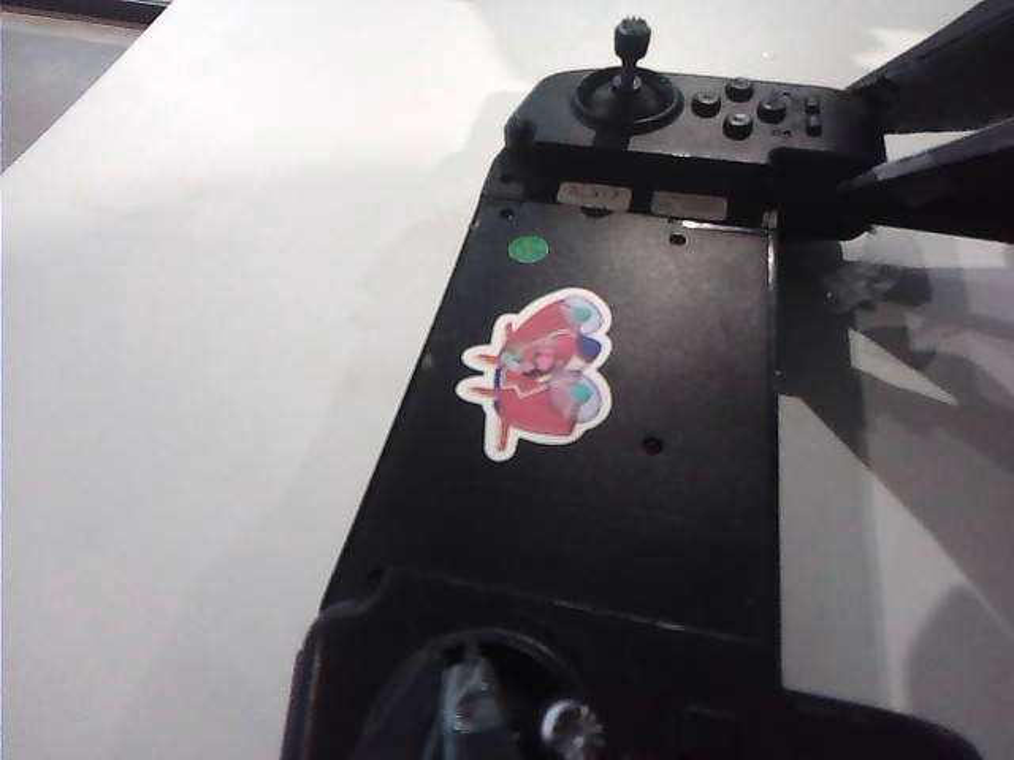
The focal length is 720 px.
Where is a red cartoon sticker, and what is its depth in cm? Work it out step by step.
Location: (541, 391)
Edges: (479, 405), (610, 344)
Apparent span = √((610 - 479)² + (405 - 344)²) = 145 px
True span ≈ 3.5 cm
Depth = focal length · true span / apparent span = 720 · 3.5 / 145 = 17.4 cm
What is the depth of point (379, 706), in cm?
11.0
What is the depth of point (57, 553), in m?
0.162
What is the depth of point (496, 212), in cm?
19.9
